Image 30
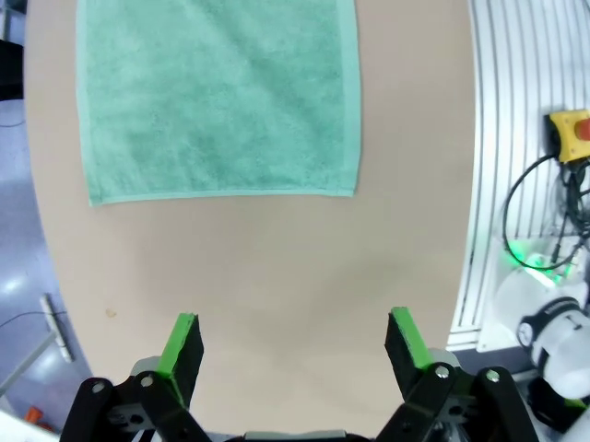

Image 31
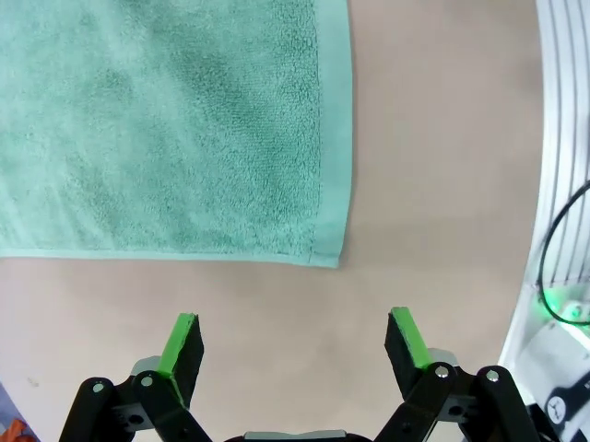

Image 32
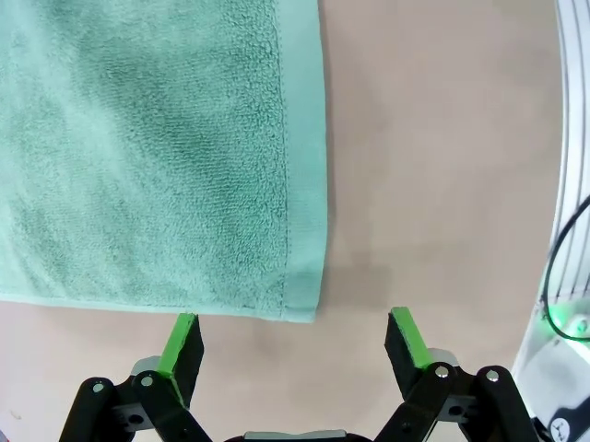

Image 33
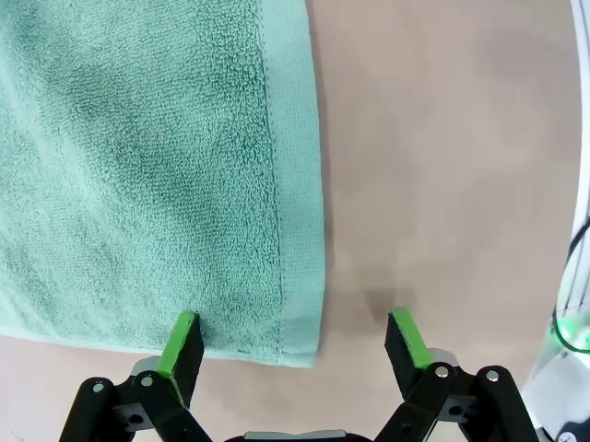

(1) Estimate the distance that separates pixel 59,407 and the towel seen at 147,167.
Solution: 22.1 cm
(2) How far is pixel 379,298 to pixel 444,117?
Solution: 8.3 cm
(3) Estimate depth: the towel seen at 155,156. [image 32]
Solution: 14.5 cm
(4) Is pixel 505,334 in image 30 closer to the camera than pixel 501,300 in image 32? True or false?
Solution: False
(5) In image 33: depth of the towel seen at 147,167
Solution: 12.6 cm
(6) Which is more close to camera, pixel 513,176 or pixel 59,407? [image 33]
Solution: Pixel 513,176
